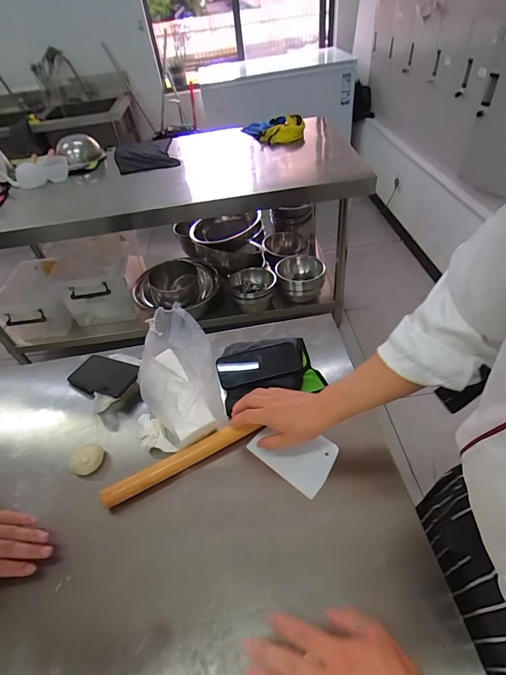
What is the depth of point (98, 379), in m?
0.68
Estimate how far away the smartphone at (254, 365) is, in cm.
66.1
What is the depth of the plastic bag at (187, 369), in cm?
60.7
